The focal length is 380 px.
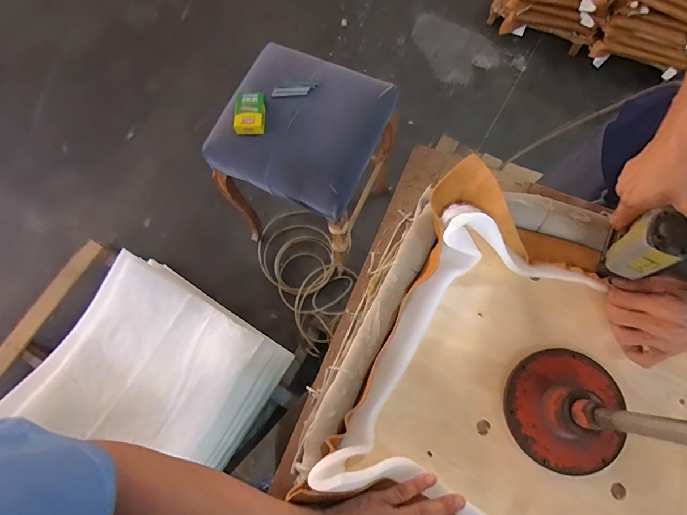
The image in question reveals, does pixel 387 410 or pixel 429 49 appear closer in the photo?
pixel 387 410

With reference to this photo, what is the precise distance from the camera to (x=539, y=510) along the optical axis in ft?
1.480

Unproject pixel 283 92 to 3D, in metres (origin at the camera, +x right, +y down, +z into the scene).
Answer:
(-0.169, -0.460, 1.066)

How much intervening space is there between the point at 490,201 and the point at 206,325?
0.959 meters

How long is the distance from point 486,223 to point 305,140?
2.243ft

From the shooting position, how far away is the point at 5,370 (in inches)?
61.35

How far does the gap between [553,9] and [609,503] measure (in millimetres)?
1933

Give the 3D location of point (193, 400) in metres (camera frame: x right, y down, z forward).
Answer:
(-0.451, 0.431, 1.149)

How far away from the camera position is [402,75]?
187.1 cm

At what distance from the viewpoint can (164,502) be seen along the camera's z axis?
0.339 metres

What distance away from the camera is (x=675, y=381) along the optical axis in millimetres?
491

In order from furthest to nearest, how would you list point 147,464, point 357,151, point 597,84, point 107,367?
point 597,84 > point 107,367 > point 357,151 > point 147,464

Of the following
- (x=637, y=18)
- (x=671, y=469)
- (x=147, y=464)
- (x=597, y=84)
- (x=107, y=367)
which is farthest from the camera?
(x=597, y=84)

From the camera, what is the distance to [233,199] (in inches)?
52.79

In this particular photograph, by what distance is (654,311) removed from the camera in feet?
1.506

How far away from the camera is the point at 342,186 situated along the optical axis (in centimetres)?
102.8

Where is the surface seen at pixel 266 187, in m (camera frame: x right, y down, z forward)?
(-0.225, -0.204, 1.112)

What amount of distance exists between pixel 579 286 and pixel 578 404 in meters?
0.160

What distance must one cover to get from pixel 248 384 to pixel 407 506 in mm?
801

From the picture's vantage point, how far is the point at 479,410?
492 mm

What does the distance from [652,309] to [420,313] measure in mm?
274

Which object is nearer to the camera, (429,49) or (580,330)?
(580,330)

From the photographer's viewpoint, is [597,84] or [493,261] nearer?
[493,261]
